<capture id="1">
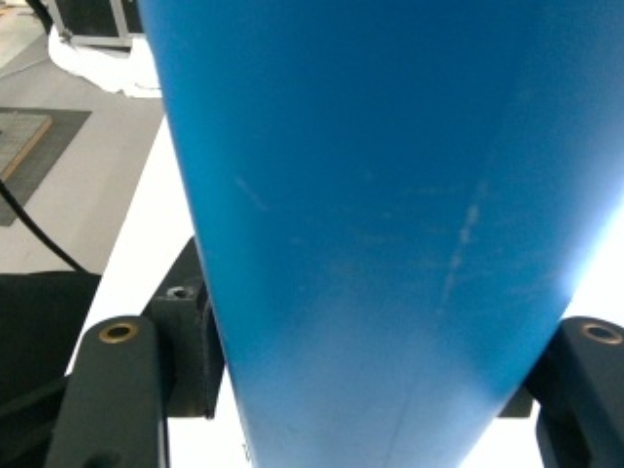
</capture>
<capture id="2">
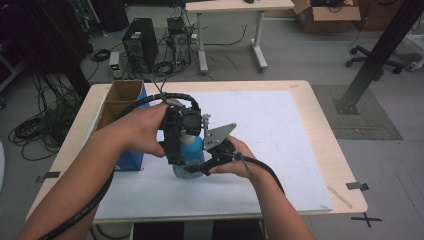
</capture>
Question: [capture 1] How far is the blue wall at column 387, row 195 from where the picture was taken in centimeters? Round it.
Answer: 4

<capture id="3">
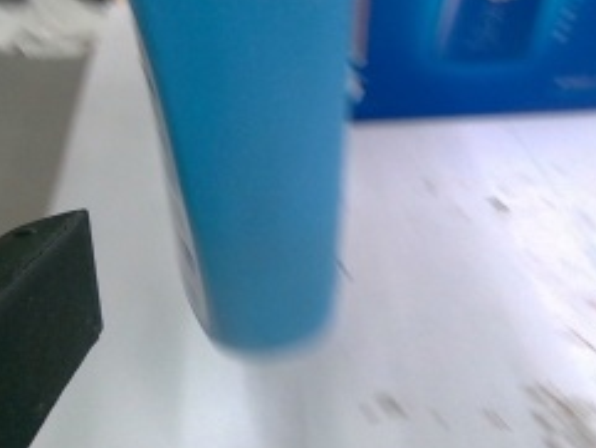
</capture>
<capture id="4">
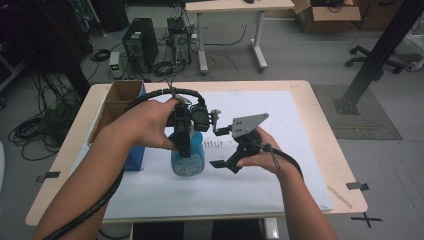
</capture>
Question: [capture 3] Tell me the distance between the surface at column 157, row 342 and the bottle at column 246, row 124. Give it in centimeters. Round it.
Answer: 17

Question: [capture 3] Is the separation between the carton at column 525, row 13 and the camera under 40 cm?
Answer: Yes.

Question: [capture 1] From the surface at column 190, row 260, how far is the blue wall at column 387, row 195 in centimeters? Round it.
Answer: 6

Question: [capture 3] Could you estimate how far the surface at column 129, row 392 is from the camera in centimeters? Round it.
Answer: 23

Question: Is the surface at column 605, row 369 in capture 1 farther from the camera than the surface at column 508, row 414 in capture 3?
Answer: No.

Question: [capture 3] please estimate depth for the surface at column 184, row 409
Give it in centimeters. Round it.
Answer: 23

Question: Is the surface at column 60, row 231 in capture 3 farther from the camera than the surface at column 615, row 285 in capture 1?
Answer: No.

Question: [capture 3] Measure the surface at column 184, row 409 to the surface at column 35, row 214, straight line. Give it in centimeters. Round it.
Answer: 121

